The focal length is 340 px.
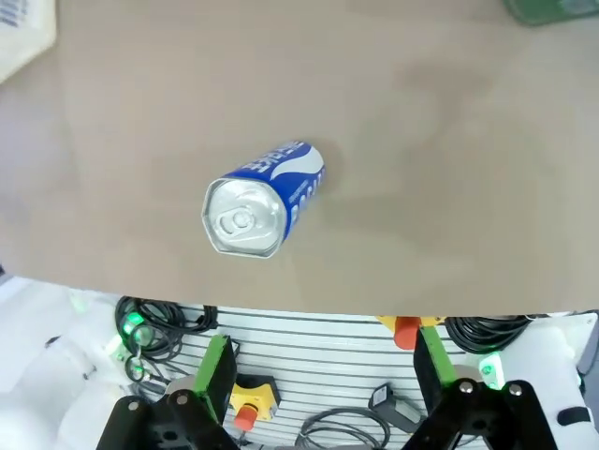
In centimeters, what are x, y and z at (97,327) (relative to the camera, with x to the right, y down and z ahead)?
(-39.6, 17.9, 55.0)

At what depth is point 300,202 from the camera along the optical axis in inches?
7.94

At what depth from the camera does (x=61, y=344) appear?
0.487 meters

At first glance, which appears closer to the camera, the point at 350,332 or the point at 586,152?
the point at 586,152

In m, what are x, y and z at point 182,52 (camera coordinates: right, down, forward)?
(-0.112, -0.167, 0.268)

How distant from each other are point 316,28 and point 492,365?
0.491 m

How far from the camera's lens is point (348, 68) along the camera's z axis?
247 mm

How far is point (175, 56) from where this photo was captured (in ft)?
0.888

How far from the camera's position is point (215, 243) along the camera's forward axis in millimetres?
192

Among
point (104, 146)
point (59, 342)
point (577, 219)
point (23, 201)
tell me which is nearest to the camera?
point (577, 219)

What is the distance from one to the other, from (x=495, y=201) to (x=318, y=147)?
0.161 metres

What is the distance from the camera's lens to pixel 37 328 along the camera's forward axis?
114.6 centimetres

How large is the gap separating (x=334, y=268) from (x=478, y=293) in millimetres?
147

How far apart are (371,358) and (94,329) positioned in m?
0.509

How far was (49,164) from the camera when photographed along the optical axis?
14.11 inches

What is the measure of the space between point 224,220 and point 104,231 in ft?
0.924

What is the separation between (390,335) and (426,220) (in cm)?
25.6

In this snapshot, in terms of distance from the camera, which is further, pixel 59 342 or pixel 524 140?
pixel 59 342

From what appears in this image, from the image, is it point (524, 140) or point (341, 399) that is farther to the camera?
point (341, 399)

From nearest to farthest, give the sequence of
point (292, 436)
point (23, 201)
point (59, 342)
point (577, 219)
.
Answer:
point (577, 219) → point (23, 201) → point (59, 342) → point (292, 436)

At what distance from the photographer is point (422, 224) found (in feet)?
0.939

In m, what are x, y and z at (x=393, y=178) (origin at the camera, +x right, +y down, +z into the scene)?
(0.075, -0.047, 0.276)

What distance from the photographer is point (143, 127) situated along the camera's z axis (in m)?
0.307
